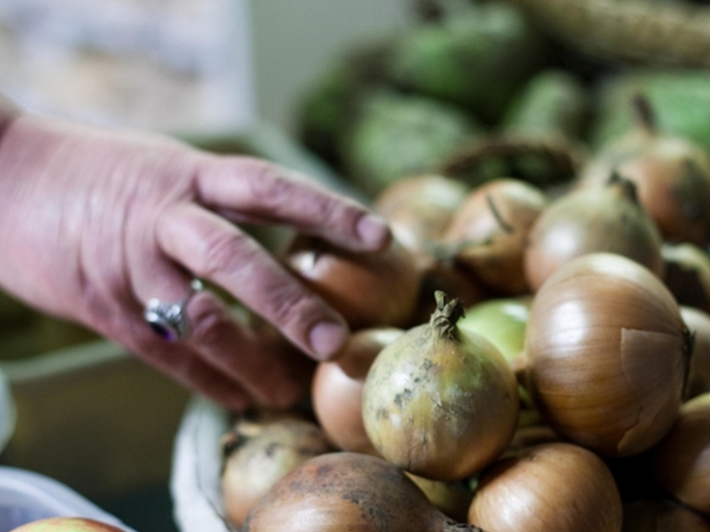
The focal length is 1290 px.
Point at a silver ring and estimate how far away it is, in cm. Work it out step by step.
Pixel: (171, 315)
Edge pixels: (155, 331), (201, 281)
Apparent span = sqrt((201 - 155)^2 + (331 - 281)^2) = 68 px
Actual span: about 2.6 cm
Depth = focal length * actual span / apparent span = 1290 * 2.6 / 68 = 49.3 cm
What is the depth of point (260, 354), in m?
0.492
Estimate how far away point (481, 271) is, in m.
0.506
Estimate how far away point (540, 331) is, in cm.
42.9
